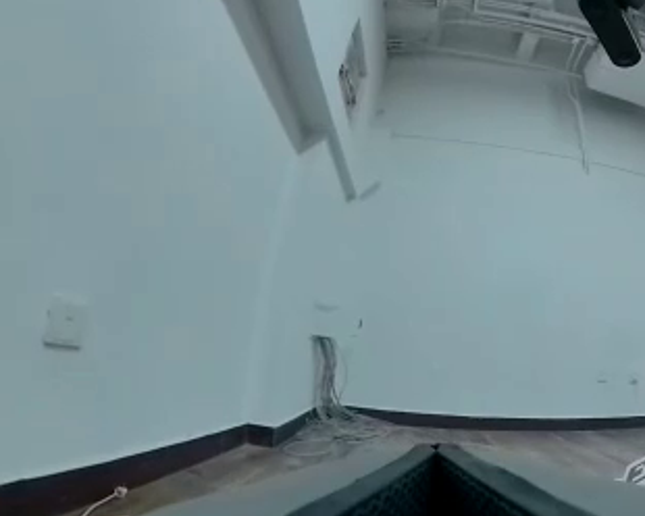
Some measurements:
[request] Pixel (388, 71) farther than pixel (587, 454) by in feet? Format: JSON
[reply] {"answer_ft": 5.8}
[request] Measure the straight-line distance from pixel (587, 454) to pixel (350, 28). Report lengths in feet. Format: JSON
[reply] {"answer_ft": 8.3}
[request] How far is pixel (279, 250) from me, looking through this camera in feet? Format: JSON
[reply] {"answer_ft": 4.8}
[request] Work out how far pixel (575, 242) is from the camera's viewpoint. Report lengths in feet. Format: JSON
[reply] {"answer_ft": 5.8}
[request] Say the depth of pixel (591, 42). Report lengths in feet. Format: JSON
[reply] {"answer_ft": 5.8}
[request] how far between pixel (571, 342) and pixel (591, 42)
Report lengths in feet. Format: JSON
[reply] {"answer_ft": 8.5}
[request] Report the depth value at pixel (571, 342). Report lengths in feet. Format: JSON
[reply] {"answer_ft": 5.2}
